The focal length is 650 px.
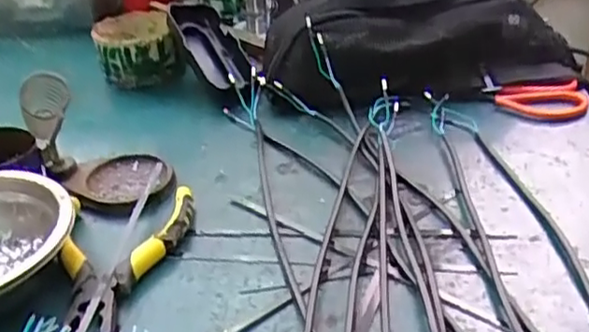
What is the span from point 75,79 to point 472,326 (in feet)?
1.386

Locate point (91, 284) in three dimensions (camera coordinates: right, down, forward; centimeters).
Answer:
(-11.9, 7.0, 38.2)

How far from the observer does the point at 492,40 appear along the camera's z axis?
51.1cm

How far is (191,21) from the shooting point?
0.602 meters

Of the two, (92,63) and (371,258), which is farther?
(92,63)

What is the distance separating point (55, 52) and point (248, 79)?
0.242 m

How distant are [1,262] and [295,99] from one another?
0.252 metres

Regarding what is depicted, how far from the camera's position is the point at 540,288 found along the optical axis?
37.1cm

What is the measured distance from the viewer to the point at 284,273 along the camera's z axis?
396 millimetres

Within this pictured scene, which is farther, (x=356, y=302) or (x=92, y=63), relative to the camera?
(x=92, y=63)

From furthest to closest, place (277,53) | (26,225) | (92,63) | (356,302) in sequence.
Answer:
(92,63) > (277,53) > (26,225) > (356,302)

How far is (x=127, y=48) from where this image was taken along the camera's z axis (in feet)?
1.918

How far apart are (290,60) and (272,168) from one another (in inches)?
4.41

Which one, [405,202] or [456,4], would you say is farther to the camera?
[456,4]

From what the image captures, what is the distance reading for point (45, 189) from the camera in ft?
1.367

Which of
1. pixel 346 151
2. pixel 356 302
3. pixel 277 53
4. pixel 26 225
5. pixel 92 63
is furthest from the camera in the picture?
pixel 92 63

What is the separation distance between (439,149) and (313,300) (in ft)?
0.574

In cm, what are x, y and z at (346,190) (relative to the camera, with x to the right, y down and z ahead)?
(3.6, 1.7, 45.4)

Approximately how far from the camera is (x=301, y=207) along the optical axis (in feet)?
1.468

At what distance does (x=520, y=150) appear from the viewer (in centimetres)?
48.2

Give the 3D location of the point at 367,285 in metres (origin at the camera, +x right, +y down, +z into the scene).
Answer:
(0.043, 0.071, 0.382)

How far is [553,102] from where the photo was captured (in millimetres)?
520

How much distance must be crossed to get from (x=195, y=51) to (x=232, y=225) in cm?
22.6
